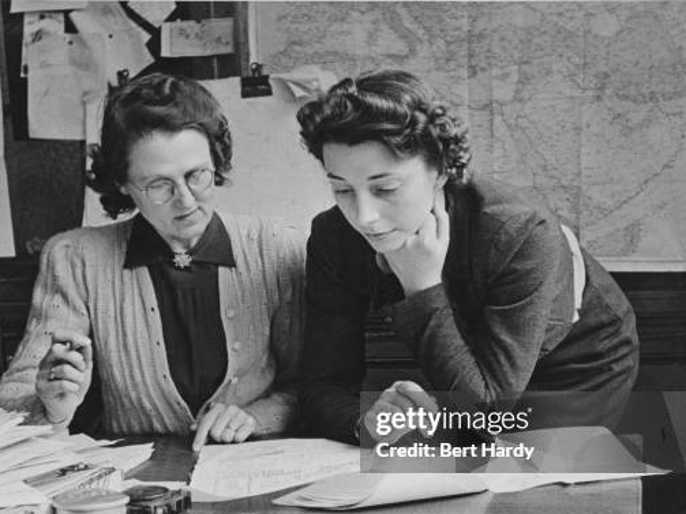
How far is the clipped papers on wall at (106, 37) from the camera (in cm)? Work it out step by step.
Endpoints: (98, 2), (134, 76)
Actual size ≈ 17.2 cm
Size in pixels = sqrt((134 - 98)^2 + (76 - 2)^2) = 82 px
Focal length ≈ 960 px
Distance from the camera = focal length * actual size / size in pixels = 960 * 17.2 / 82 = 201.4 cm
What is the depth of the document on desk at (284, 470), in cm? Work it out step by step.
Endpoints: (190, 475), (359, 460)
Actual size ≈ 21.3 cm
Size in pixels = sqrt((359 - 190)^2 + (475 - 460)^2) = 170 px
Distance from the camera = focal length * actual size / size in pixels = 960 * 21.3 / 170 = 120.3 cm
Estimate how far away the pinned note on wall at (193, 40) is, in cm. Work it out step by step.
Endpoints: (160, 39), (234, 36)
Actual size ≈ 15.0 cm
Size in pixels = sqrt((234 - 160)^2 + (39 - 36)^2) = 74 px
Distance from the camera = focal length * actual size / size in pixels = 960 * 15.0 / 74 = 194.6 cm
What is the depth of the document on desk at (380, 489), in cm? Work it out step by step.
Endpoints: (272, 501), (478, 476)
Actual size ≈ 22.7 cm
Size in pixels = sqrt((478 - 272)^2 + (501 - 476)^2) = 208 px
Distance from the camera = focal length * actual size / size in pixels = 960 * 22.7 / 208 = 104.8 cm
